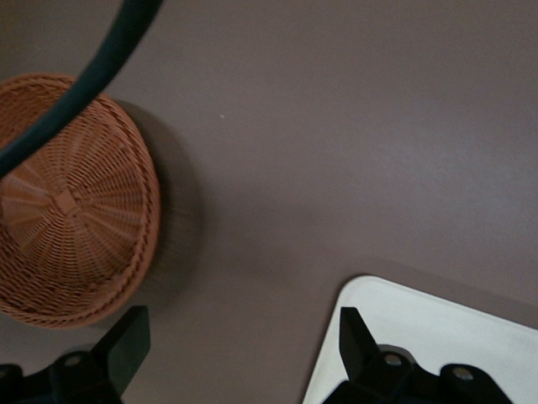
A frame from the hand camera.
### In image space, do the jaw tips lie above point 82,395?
yes

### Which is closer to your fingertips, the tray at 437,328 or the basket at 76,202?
the tray

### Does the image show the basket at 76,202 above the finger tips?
yes

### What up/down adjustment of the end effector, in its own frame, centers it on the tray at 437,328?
11.0 cm down

